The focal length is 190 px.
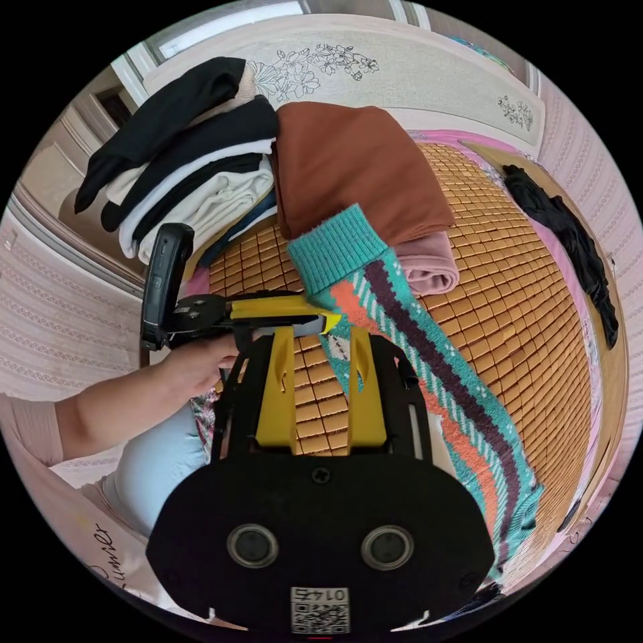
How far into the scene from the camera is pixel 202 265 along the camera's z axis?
33.0 cm

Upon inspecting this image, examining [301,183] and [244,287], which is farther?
[244,287]

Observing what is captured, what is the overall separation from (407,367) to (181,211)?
1.157 ft

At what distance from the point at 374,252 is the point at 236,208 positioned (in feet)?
0.781

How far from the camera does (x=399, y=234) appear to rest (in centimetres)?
20.4

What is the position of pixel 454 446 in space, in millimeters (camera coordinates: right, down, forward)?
(172, 152, 177)

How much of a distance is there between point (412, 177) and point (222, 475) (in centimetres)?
32.4

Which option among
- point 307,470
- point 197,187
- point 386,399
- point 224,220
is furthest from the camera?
point 224,220

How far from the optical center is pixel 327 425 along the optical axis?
22.8 cm

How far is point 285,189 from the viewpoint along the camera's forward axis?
0.698 ft

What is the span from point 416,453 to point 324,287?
17.5 cm

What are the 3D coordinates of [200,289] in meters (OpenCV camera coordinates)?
(-0.244, -0.079, 0.330)

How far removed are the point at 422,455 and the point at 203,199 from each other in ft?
1.185

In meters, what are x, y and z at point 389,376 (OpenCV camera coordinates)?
(0.031, 0.022, 0.081)

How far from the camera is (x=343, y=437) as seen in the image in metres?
0.220

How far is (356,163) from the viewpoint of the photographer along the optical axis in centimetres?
19.2

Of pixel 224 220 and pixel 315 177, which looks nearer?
pixel 315 177

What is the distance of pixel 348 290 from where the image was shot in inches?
8.49

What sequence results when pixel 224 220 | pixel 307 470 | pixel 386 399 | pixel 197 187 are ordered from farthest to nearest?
pixel 224 220, pixel 197 187, pixel 386 399, pixel 307 470

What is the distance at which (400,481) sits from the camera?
1.60 inches

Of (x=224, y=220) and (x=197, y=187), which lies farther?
(x=224, y=220)

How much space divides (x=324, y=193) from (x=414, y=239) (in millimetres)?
139

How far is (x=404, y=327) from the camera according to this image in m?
0.233
